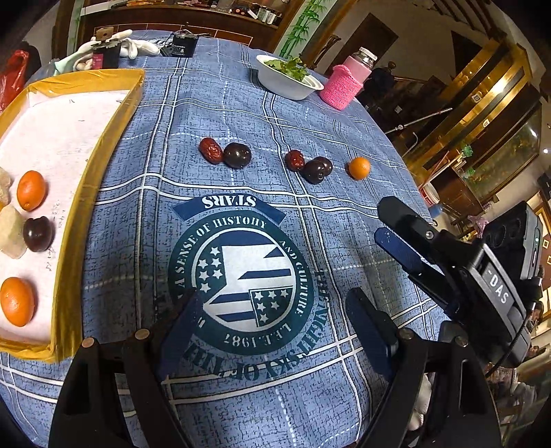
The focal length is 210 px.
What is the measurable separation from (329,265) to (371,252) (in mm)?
71

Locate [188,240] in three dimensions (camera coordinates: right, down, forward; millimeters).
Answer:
(-66, 6, 153)

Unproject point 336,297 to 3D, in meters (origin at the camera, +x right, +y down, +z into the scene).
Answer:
(0.058, 0.061, 0.186)

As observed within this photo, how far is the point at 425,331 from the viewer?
216 mm

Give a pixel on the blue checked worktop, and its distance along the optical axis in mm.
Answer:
(344, 114), 464 mm

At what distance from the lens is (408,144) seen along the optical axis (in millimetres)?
1765

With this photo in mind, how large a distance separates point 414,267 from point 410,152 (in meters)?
2.233

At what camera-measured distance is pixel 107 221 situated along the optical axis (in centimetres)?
12.6

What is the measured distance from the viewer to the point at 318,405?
0.395ft

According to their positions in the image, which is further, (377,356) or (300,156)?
(300,156)

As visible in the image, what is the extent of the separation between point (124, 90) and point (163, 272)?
0.260 metres

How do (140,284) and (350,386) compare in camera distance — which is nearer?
(140,284)

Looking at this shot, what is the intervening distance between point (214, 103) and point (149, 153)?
0.466 ft

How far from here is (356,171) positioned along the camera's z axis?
0.296 m

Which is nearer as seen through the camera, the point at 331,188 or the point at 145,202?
the point at 145,202

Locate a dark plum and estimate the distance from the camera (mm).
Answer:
(237, 155), 197 mm

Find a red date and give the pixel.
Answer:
(211, 150)

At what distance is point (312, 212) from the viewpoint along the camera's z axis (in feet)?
0.739

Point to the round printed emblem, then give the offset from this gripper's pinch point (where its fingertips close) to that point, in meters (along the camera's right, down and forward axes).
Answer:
(241,289), offset (-0.025, 0.009, 0.022)

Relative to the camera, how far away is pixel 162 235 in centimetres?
14.3

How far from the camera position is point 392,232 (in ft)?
0.588

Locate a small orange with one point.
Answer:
[359,168]
